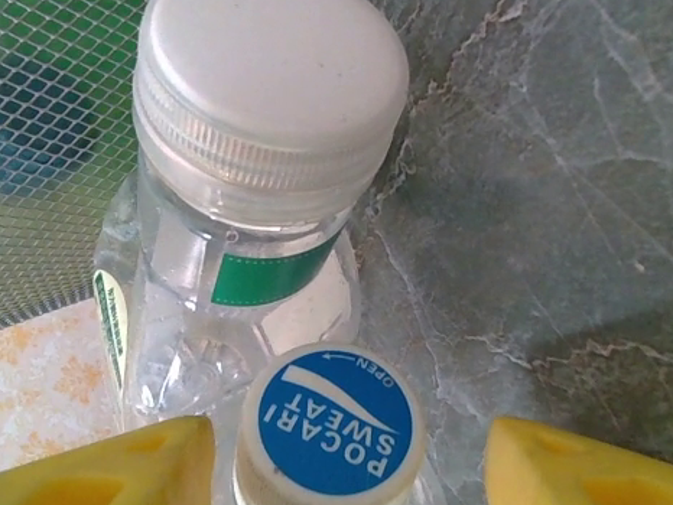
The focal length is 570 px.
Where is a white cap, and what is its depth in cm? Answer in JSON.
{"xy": [269, 55], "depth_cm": 7.5}
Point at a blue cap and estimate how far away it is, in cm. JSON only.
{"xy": [327, 445], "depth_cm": 8.5}
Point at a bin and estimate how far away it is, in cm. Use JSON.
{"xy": [12, 77], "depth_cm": 11.9}
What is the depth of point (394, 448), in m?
0.086
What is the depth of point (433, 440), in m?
0.130
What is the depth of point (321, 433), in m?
0.086
